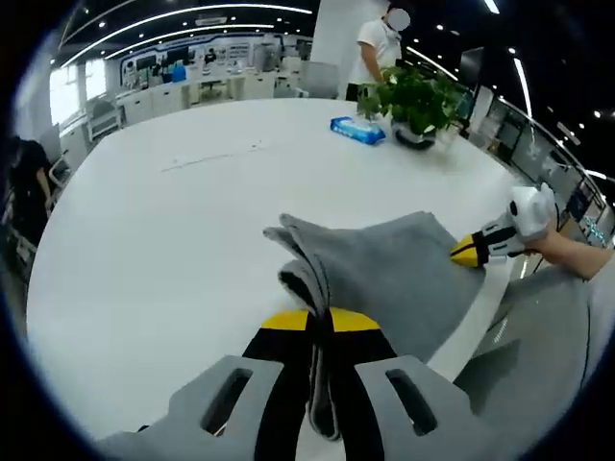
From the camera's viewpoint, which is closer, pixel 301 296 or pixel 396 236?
pixel 301 296

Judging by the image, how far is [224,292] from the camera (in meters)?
0.205

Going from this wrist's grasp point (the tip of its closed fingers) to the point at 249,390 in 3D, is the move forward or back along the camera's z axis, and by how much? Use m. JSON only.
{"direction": "back", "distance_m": 0.081}

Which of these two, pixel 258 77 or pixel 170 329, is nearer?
pixel 170 329

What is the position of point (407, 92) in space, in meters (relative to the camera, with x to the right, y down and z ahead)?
(0.300, -0.424, 0.511)

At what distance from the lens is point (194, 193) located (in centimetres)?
31.0

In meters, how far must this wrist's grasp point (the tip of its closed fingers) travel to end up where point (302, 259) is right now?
0.032

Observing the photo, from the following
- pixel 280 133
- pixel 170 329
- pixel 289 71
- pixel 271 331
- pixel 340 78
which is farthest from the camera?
pixel 289 71

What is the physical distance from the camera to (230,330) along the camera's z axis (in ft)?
0.575

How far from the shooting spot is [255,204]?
0.314 m

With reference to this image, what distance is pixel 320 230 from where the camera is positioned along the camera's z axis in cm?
28.4

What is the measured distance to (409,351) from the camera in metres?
0.176

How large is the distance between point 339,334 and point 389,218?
0.955ft

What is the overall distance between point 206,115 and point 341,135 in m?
0.525

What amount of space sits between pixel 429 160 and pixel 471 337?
579mm

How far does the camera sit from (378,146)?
582 millimetres

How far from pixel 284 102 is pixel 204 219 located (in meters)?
0.815

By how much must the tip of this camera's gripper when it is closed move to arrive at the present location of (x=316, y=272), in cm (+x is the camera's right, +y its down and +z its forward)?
(0.3, -1.8, 1.1)

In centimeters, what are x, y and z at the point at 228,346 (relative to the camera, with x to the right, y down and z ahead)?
(-8.7, 12.2, 16.3)

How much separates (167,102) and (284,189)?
96.41 inches

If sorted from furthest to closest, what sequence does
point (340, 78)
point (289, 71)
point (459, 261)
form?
point (289, 71) → point (340, 78) → point (459, 261)

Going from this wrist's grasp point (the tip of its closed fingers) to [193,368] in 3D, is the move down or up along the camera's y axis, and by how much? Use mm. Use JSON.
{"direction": "down", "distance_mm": 92}

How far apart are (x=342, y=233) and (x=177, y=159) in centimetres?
40.9

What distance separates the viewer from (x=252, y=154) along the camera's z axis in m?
0.430

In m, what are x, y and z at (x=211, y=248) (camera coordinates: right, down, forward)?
(-0.135, 0.032, 0.242)

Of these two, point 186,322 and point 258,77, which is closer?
point 186,322

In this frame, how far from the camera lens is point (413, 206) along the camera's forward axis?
381 mm
